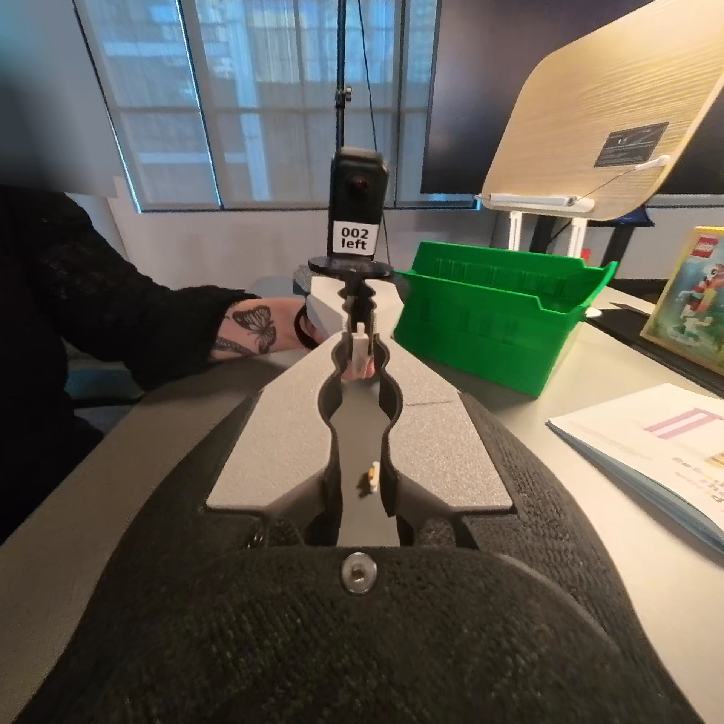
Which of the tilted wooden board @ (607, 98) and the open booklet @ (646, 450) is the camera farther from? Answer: the tilted wooden board
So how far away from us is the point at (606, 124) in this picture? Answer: ~396 millimetres
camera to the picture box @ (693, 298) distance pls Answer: ~359 millimetres
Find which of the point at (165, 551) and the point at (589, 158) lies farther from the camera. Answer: the point at (589, 158)
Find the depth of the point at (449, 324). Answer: ~329 millimetres
